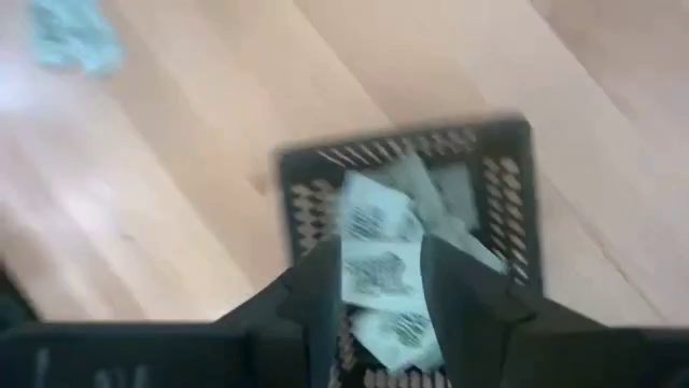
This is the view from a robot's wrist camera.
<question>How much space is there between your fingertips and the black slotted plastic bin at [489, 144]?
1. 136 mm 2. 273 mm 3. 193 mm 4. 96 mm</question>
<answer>4.</answer>
